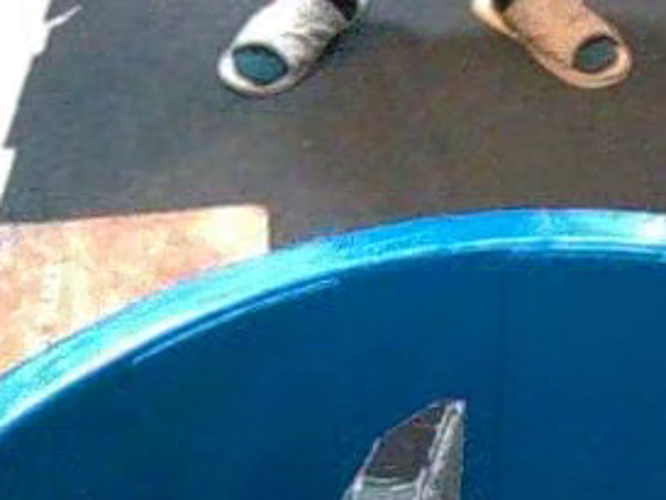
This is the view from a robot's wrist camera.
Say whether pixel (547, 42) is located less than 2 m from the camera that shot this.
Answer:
yes
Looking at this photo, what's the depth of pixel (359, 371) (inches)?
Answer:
I'd estimate 9.5 in.
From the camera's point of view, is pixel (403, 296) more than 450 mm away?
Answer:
no
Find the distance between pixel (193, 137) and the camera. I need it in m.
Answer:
Estimated at 1.178 m.
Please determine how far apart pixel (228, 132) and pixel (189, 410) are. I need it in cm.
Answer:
They're about 97.7 cm apart.
